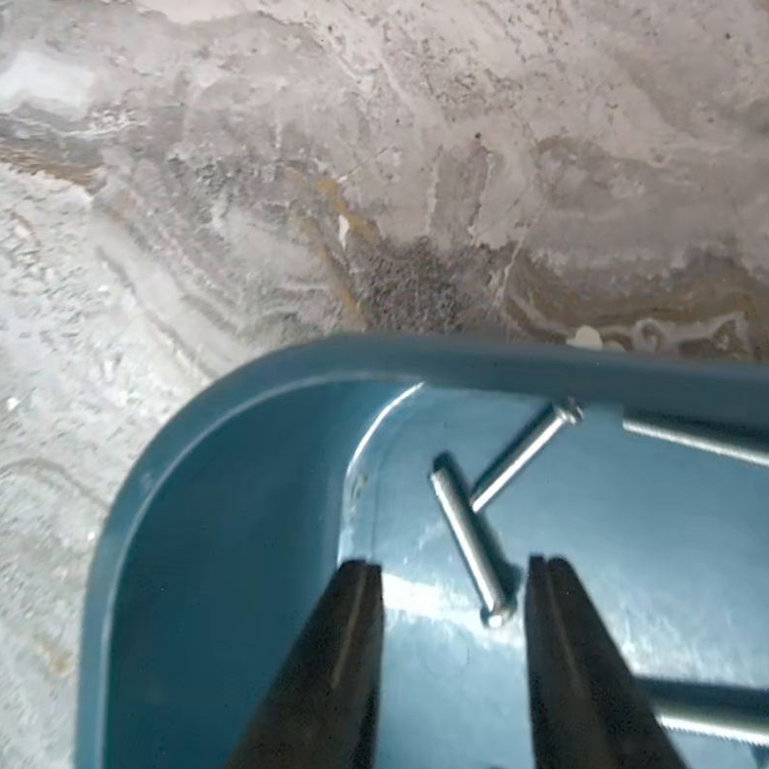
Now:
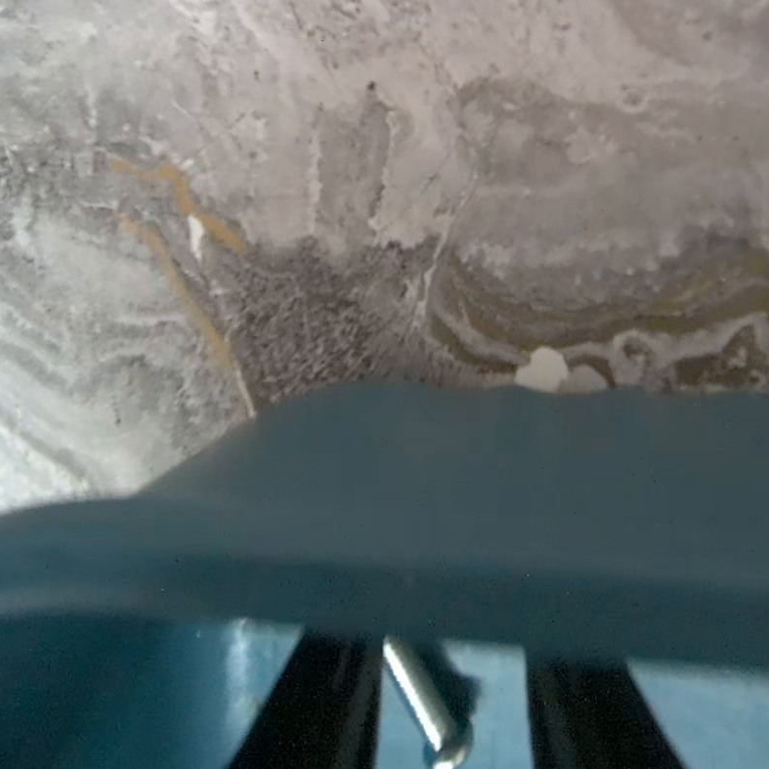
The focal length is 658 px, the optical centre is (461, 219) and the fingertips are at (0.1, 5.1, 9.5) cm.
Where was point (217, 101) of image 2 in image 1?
[368, 137]
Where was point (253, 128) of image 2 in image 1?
[392, 158]
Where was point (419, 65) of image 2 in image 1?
[512, 124]
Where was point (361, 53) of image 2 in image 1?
[472, 112]
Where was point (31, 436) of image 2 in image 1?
[206, 366]
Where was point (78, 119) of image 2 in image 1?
[267, 142]
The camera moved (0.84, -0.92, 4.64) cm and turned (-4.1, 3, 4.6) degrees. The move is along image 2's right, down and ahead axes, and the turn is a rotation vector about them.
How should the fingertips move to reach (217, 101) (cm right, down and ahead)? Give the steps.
In image 1: (368, 137)
Lens distortion: small
Without the rotation = (368, 137) rotated by (4.1, -3, -4.6) degrees = (323, 97)
Parallax in x = 323 − 217 = 106 px
Pixels from centre = 323 − 461 = -138 px
Depth = (focal length × move right − pixels from centre × move ahead) / parallax = (658 × 0.84 − (-138) × 4.64) / 106 = (552.72 − (-640.32)) / 106 = 1193.04 / 106 = 11.3 cm
Right of the camera = (x − centre x) × depth / focal length = (217 − 461) × 11.3 / 658 = -4.2 cm
Down from the camera = (y − centre y) × depth / focal length = (101 − 219) × 11.3 / 658 = -2.0 cm
From the fingertips = (right, down, depth) − fingertips = (-4.2, -2.0, 11.3) − (0.1, 5.1, 9.5) = (-4.3, -7.1, 1.8) cm
Between the fingers? no
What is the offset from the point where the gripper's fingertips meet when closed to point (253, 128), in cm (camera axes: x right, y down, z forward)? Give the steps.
In image 1: (392, 158)
Lens distortion: small
Without the rotation = (392, 158) rotated by (4.1, -3, -4.6) degrees = (350, 117)
Parallax in x = 350 − 253 = 97 px
Pixels from centre = 350 − 461 = -111 px
Depth = (focal length × move right − pixels from centre × move ahead) / parallax = (658 × 0.84 − (-111) × 4.64) / 97 = (552.72 − (-515.04)) / 97 = 1067.76 / 97 = 11.0 cm
Right of the camera = (x − centre x) × depth / focal length = (253 − 461) × 11.0 / 658 = -3.5 cm
Down from the camera = (y − centre y) × depth / focal length = (128 − 219) × 11.0 / 658 = -1.5 cm
From the fingertips = (right, down, depth) − fingertips = (-3.5, -1.5, 11.0) − (0.1, 5.1, 9.5) = (-3.6, -6.6, 1.5) cm
Between the fingers? no
